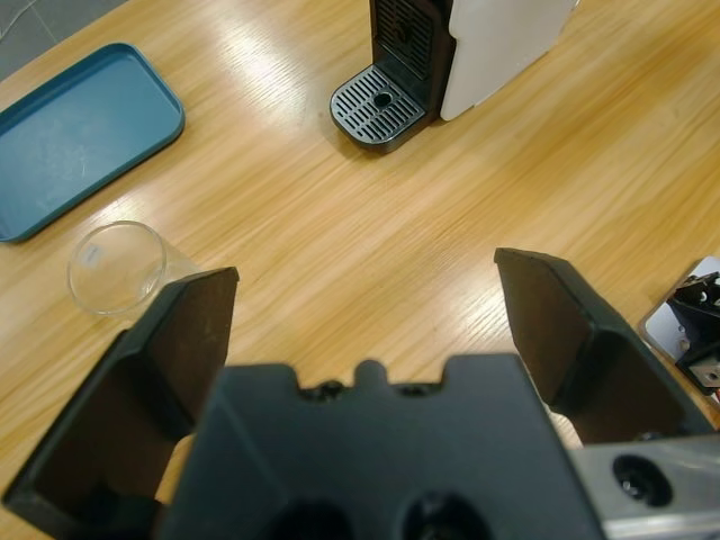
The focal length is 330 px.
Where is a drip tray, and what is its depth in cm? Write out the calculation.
Location: (371, 107)
Endpoints: (345, 82), (403, 140)
Apparent span = √((403 - 345)² + (140 - 82)²) = 82 px
Physical span ≈ 8.7 cm
Depth = focal length × physical span / apparent span = 330 × 8.7 / 82 = 35.0 cm
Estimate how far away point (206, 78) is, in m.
0.380
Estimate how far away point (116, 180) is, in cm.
34.8
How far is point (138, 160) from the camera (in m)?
0.345
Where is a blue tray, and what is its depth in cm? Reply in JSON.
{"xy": [101, 117], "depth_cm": 36.5}
